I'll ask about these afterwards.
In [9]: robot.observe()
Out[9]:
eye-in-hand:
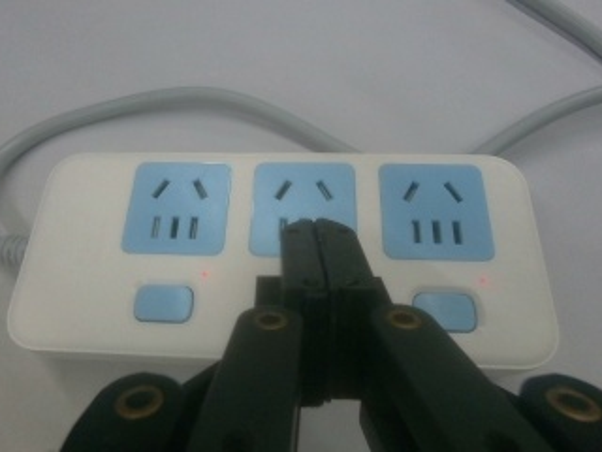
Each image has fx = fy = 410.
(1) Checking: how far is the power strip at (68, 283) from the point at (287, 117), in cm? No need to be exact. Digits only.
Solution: 11
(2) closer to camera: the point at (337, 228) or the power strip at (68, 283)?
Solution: point at (337, 228)
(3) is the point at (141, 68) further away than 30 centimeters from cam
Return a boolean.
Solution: False
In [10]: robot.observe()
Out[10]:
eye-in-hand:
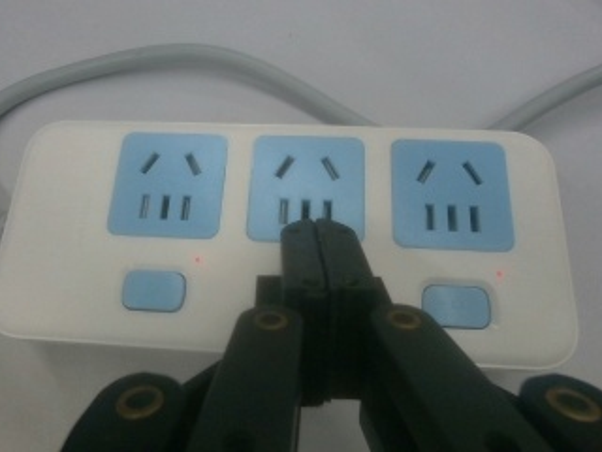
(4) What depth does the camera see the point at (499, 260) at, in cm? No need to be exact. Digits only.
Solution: 12
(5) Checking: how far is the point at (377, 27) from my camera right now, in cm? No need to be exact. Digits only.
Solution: 18
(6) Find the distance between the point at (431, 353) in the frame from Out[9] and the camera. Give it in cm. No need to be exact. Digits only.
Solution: 6
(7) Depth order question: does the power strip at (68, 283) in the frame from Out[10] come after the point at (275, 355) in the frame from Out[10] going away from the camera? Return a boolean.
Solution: True
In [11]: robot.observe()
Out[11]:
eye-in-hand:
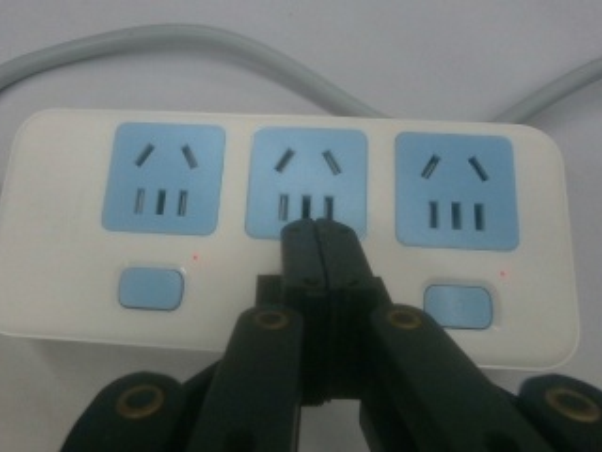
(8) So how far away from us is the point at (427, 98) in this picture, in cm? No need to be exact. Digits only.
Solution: 16
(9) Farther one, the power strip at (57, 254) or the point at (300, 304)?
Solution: power strip at (57, 254)
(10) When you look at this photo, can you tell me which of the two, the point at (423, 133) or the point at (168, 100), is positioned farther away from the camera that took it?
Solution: point at (168, 100)
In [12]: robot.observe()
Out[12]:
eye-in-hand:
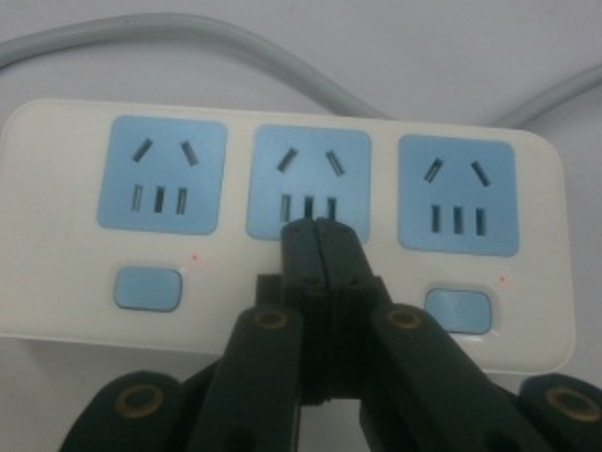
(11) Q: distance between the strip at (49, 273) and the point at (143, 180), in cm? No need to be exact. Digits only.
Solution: 4
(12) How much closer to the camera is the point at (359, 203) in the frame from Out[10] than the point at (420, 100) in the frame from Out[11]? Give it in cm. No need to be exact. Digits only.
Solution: 4
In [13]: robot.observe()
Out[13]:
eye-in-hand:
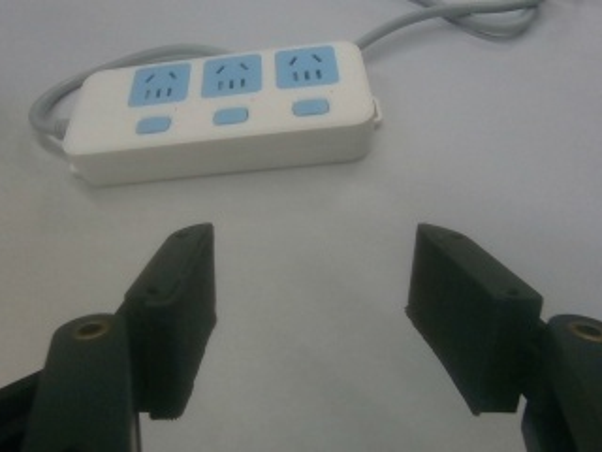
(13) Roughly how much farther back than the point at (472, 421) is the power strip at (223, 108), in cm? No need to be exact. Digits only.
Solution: 6
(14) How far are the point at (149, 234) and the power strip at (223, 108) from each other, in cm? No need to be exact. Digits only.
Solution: 8
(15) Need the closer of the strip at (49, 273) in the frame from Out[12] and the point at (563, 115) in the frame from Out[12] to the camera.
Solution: strip at (49, 273) in the frame from Out[12]
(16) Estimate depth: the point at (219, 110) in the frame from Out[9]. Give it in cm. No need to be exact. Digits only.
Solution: 19
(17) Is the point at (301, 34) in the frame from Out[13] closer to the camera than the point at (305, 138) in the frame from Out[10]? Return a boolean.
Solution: False
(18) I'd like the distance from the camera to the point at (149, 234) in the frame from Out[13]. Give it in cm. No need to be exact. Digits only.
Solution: 21
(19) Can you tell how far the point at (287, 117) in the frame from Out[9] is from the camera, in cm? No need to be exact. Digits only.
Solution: 18
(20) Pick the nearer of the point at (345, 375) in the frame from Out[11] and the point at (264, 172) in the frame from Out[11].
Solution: point at (345, 375) in the frame from Out[11]
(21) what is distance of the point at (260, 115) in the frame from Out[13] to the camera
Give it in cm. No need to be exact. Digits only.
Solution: 21
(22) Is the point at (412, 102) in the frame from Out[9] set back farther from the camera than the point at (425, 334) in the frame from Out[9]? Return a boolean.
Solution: True
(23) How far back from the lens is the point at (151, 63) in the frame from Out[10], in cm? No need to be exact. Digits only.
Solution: 17
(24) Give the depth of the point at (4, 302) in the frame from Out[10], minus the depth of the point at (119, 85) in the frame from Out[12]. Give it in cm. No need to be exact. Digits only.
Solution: -4
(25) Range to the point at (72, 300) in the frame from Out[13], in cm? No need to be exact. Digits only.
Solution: 19
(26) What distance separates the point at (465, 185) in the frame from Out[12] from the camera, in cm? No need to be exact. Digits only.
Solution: 12
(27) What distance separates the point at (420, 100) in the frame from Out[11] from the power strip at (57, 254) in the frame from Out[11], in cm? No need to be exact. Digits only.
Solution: 14
